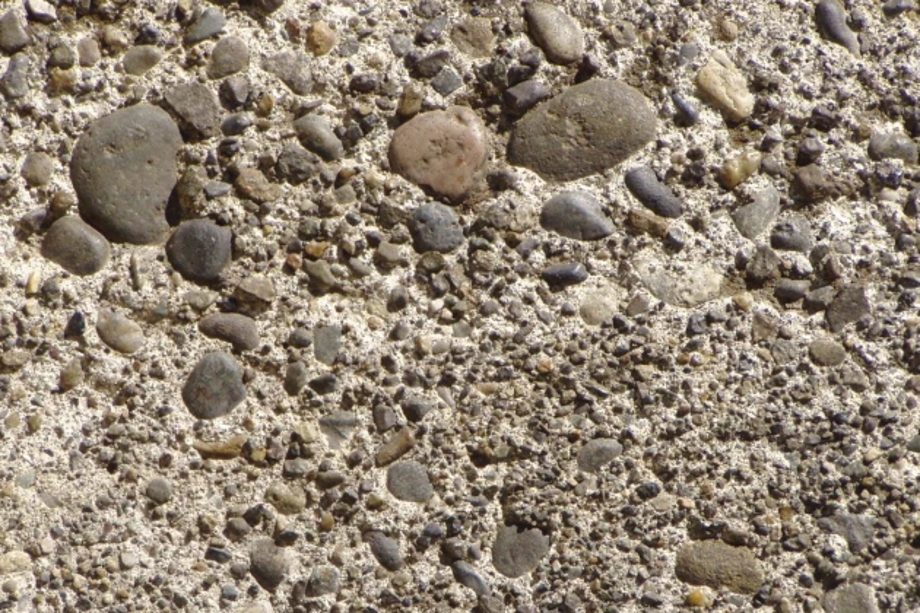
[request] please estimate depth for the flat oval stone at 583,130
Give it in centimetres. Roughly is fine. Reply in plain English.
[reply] The camera depth at the flat oval stone at 583,130 is 31 cm.
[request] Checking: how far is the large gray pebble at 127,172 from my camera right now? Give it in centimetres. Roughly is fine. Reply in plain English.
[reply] The z-distance from the camera to the large gray pebble at 127,172 is 31 cm.
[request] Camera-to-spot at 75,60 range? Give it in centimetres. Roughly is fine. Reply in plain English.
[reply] The spot at 75,60 sits 31 cm from the camera.
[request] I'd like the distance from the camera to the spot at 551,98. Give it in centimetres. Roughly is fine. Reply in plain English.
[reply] Along the camera's viewing axis, the spot at 551,98 is 32 cm out.
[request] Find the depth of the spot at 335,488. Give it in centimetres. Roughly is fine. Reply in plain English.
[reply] The camera sees the spot at 335,488 at a depth of 31 cm.
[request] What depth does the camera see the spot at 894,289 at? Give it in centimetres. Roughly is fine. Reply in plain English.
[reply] The distance from the camera to the spot at 894,289 is 32 cm.
